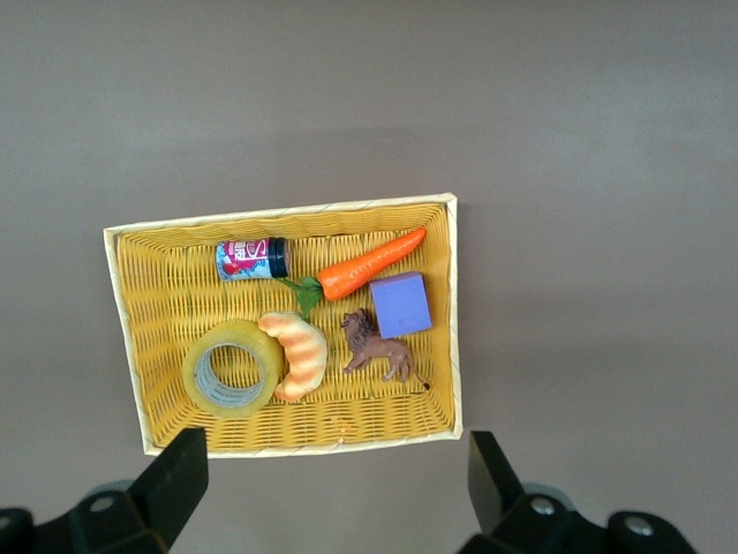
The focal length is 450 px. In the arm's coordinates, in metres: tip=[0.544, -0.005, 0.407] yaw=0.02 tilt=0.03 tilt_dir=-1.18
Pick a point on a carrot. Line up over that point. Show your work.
Carrot: at (344, 277)
Spot straight below the gripper: (355, 283)
Gap right in the picture ≈ -0.014 m
Gap up in the picture ≈ 0.008 m
Picture right, in the arm's axes = (cos(yaw), sin(yaw)) = (cos(0.02), sin(0.02)) = (1.000, 0.020)
Picture up, in the arm's axes = (-sin(yaw), cos(yaw)) = (-0.020, 1.000)
Move = gap right × picture right + gap up × picture up = -0.014 × (1.000, 0.020) + 0.008 × (-0.020, 1.000) = (-0.014, 0.008) m
Target = tip + move = (0.544, -0.005) + (-0.014, 0.008) = (0.530, 0.003) m
Length of the move = √((-0.014)² + 0.008²) = 0.016 m
Lined up before the move (within 0.02 m)? 0.016 < 0.02, so yes
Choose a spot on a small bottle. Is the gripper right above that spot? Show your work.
Small bottle: at (262, 259)
Spot straight below the gripper: (355, 283)
Gap right in the picture ≈ -0.105 m
Gap up in the picture ≈ 0.032 m
Picture right, in the arm's axes = (cos(yaw), sin(yaw)) = (cos(0.02), sin(0.02)) = (1.000, 0.020)
Picture up, in the arm's axes = (-sin(yaw), cos(yaw)) = (-0.020, 1.000)
Move = gap right × picture right + gap up × picture up = -0.105 × (1.000, 0.020) + 0.032 × (-0.020, 1.000) = (-0.106, 0.030) m
Target = tip + move = (0.544, -0.005) + (-0.106, 0.030) = (0.438, 0.025) m
Length of the move = √((-0.106)² + 0.030²) = 0.110 m
Lined up (within 0.02 m)? 0.110 ≥ 0.02, so no
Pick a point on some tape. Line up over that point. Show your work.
Tape: at (224, 401)
Spot straight below the gripper: (355, 283)
Gap right in the picture ≈ -0.163 m
Gap up in the picture ≈ -0.143 m
Picture right, in the arm's axes = (cos(yaw), sin(yaw)) = (cos(0.02), sin(0.02)) = (1.000, 0.020)
Picture up, in the arm's axes = (-sin(yaw), cos(yaw)) = (-0.020, 1.000)
Move = gap right × picture right + gap up × picture up = -0.163 × (1.000, 0.020) + (-0.143) × (-0.020, 1.000) = (-0.160, -0.146) m
Target = tip + move = (0.544, -0.005) + (-0.160, -0.146) = (0.384, -0.151) m
Length of the move = √((-0.160)² + (-0.146)²) = 0.217 m
Lined up before the move (within 0.02 m)? 0.217 ≥ 0.02, so no
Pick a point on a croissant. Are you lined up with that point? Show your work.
Croissant: at (306, 346)
Spot straight below the gripper: (355, 283)
Gap right in the picture ≈ -0.062 m
Gap up in the picture ≈ -0.076 m
Picture right, in the arm's axes = (cos(yaw), sin(yaw)) = (cos(0.02), sin(0.02)) = (1.000, 0.020)
Picture up, in the arm's axes = (-sin(yaw), cos(yaw)) = (-0.020, 1.000)
Move = gap right × picture right + gap up × picture up = -0.062 × (1.000, 0.020) + (-0.076) × (-0.020, 1.000) = (-0.060, -0.077) m
Target = tip + move = (0.544, -0.005) + (-0.060, -0.077) = (0.484, -0.082) m
Length of the move = √((-0.060)² + (-0.077)²) = 0.098 m
Lined up (within 0.02 m)? 0.098 ≥ 0.02, so no
